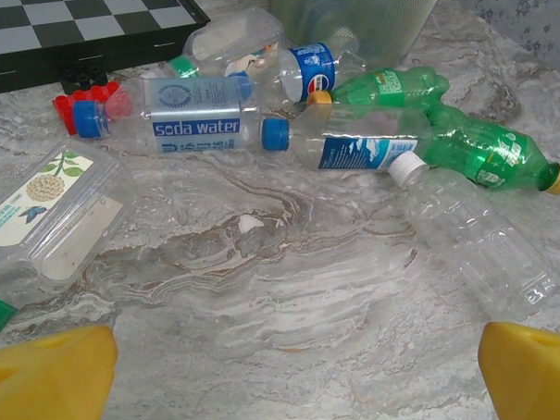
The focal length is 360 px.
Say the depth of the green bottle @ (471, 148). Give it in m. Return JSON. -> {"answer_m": 0.35}
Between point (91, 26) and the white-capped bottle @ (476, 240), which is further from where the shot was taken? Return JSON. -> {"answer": "point (91, 26)"}
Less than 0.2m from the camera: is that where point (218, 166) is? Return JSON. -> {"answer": false}
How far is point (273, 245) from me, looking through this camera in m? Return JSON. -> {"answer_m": 0.31}
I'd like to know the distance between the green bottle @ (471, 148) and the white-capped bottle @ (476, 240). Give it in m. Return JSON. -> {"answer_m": 0.11}
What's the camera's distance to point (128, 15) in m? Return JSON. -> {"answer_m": 0.41}
